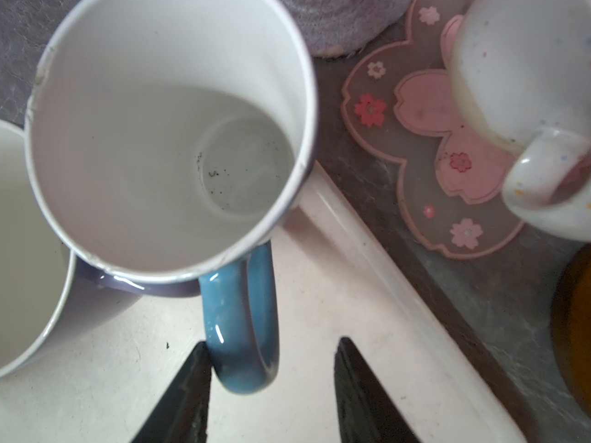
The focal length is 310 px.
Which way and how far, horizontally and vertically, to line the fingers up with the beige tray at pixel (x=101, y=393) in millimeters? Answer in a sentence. Aligning the claw with the beige tray at pixel (x=101, y=393) in the gripper's own frame takes 101 millimeters left and 98 millimeters down.
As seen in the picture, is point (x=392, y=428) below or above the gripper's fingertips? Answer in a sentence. In the picture, point (x=392, y=428) is below the gripper's fingertips.
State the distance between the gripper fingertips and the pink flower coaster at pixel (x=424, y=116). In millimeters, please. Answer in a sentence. The gap between the jaw tips and the pink flower coaster at pixel (x=424, y=116) is about 145 millimeters.
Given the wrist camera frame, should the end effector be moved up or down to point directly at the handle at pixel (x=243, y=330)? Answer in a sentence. To face the handle at pixel (x=243, y=330) head-on, the arm should shift in its camera frame up.
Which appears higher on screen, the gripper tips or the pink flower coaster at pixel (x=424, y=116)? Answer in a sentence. In the image, the pink flower coaster at pixel (x=424, y=116) appears higher than the gripper tips.
